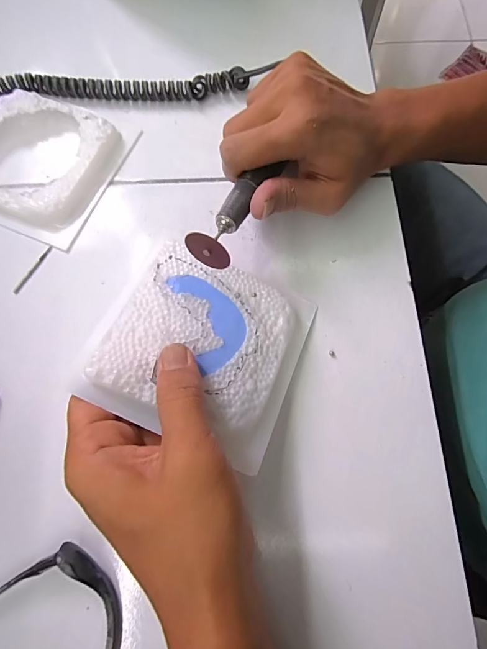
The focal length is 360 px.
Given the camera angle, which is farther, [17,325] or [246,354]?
[17,325]

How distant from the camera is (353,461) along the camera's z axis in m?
0.25

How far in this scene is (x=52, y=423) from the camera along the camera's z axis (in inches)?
10.00

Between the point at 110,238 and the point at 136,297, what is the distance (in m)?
0.09

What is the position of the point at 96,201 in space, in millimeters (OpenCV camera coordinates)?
(-119, -101, 297)

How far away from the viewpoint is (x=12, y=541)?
0.23 meters

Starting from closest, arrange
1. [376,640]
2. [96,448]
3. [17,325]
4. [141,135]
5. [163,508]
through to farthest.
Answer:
[163,508]
[96,448]
[376,640]
[17,325]
[141,135]

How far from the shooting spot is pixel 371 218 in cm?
29.4

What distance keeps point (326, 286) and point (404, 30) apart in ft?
5.47

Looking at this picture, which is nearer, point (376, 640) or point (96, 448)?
point (96, 448)

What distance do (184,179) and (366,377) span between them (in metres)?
0.22

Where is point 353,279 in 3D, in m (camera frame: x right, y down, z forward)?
(0.086, -0.036, 0.279)

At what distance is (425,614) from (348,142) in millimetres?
305

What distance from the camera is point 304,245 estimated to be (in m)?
0.29

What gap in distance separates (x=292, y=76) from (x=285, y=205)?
0.270ft

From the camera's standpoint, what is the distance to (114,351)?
0.21 meters

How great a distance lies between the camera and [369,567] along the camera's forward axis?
235 millimetres

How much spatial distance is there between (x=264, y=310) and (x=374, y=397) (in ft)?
0.33

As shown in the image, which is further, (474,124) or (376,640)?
(474,124)

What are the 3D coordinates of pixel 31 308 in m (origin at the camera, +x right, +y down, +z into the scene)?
(-0.157, -0.013, 0.278)

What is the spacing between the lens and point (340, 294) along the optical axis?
10.90 inches

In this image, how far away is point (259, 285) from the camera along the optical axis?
0.25 metres

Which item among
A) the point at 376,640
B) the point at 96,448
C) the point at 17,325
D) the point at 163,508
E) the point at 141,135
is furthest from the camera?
the point at 141,135
